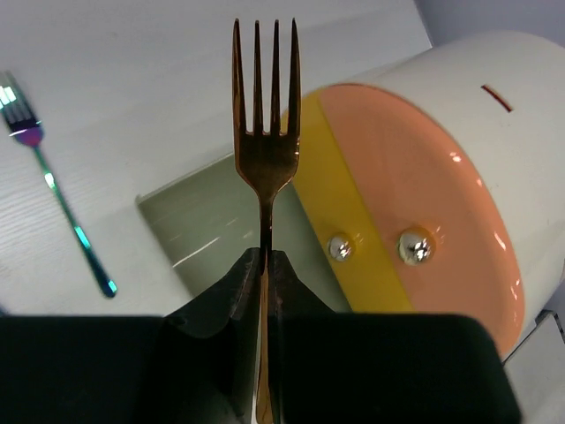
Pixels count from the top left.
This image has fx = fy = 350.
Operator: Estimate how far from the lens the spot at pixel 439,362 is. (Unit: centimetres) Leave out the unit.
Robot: 3.1
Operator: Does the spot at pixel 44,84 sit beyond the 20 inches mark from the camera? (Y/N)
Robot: N
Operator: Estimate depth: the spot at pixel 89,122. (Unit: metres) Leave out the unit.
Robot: 0.319
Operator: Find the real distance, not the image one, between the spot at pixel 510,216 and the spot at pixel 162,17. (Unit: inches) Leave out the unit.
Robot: 14.4
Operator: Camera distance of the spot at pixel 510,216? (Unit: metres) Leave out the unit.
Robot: 0.169
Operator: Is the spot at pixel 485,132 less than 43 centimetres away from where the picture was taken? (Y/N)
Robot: Y
